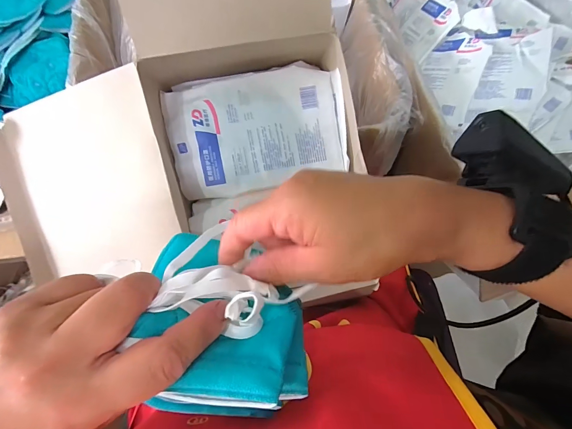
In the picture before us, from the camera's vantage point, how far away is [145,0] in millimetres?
256

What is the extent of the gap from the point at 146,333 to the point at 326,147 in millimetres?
273

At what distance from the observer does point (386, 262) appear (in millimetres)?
156

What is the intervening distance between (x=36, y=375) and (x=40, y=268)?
0.288 metres

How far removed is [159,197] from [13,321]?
17.5cm

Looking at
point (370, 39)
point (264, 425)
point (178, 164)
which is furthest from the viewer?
point (370, 39)

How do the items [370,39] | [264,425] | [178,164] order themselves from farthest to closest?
1. [370,39]
2. [178,164]
3. [264,425]

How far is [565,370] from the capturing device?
0.698 feet

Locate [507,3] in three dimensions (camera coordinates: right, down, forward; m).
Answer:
(0.514, -0.491, 0.697)

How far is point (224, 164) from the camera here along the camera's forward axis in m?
0.340

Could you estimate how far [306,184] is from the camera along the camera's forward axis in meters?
0.160

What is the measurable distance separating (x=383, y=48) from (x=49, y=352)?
1.851 feet

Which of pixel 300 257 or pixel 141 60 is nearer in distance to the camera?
pixel 300 257

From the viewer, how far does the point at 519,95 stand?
527 millimetres

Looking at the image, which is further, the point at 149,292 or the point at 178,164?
the point at 178,164

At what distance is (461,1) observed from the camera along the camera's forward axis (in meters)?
0.721

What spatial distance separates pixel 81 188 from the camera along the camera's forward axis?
1.088 ft

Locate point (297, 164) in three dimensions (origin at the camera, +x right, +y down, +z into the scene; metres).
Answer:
(0.014, -0.058, 0.352)

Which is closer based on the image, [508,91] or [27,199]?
[27,199]

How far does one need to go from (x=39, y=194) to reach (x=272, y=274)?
1.051ft

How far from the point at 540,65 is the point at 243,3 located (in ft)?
1.749

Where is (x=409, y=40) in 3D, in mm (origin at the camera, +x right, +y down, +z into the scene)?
(258, -365, 630)

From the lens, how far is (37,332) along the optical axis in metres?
0.136
